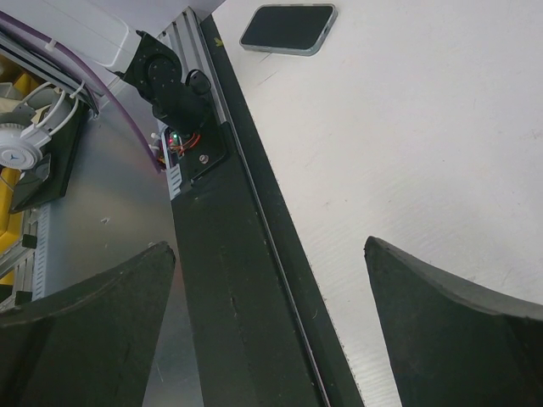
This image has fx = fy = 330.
Looking down the gripper's axis, the fingertips are behind the dark phone at pixel (x=288, y=28) by 0.409 m.
The lateral offset of the dark phone at pixel (x=288, y=28) from the gripper fingertips is 0.024 m right.
